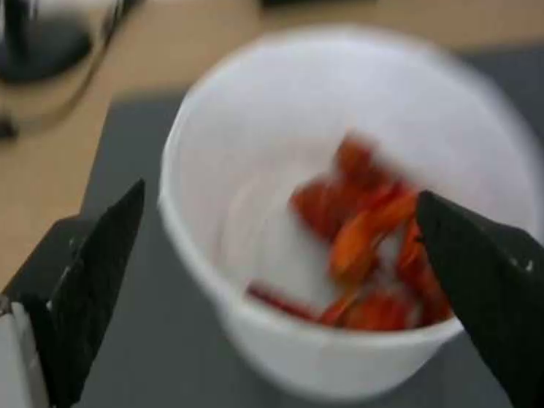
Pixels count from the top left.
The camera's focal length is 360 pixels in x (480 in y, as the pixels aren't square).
estimated 3D distance, pixel column 202, row 26 to the bowl at column 354, row 179: 367 mm.
estimated 3D distance, pixel column 20, row 162 to pixel column 399, row 101: 406 mm.
estimated 3D distance, pixel column 392, row 75 to pixel column 253, row 239: 156 mm.
estimated 3D distance, pixel column 147, row 81 to pixel column 261, row 357: 363 mm.
distance from camera to the bowl at column 354, row 179: 326 mm.
